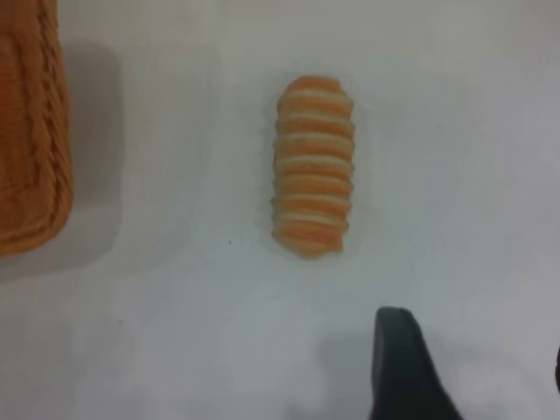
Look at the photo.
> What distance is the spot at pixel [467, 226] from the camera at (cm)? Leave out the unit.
42.8
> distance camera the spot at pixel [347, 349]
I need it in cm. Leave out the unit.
40.6
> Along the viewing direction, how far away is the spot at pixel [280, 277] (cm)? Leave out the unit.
41.9
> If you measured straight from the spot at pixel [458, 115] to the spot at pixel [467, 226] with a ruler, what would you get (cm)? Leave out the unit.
9.5
